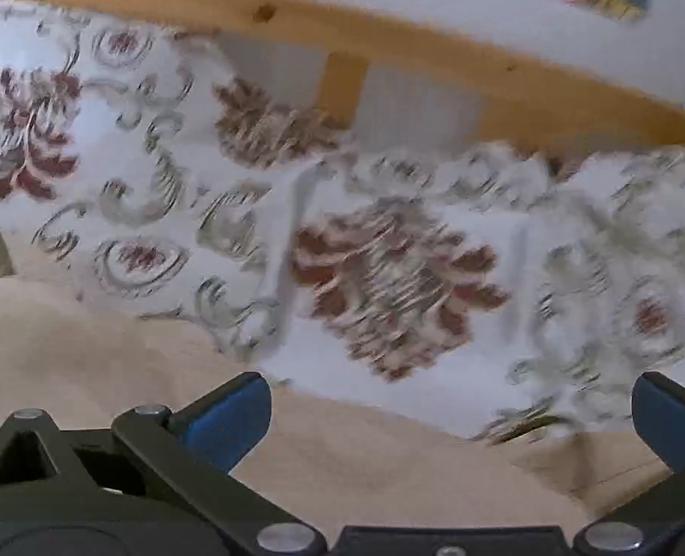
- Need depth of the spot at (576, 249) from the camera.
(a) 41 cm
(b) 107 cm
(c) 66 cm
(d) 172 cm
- (a)
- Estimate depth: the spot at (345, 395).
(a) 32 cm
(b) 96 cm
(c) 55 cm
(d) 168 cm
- (a)
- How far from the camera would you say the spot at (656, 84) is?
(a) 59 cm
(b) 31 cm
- (a)
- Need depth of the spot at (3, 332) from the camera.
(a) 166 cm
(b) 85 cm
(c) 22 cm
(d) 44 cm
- (c)
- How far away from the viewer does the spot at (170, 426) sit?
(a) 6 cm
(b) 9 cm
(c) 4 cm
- (b)
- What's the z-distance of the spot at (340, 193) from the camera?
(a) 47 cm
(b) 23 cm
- (a)
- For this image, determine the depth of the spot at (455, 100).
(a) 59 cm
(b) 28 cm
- (a)
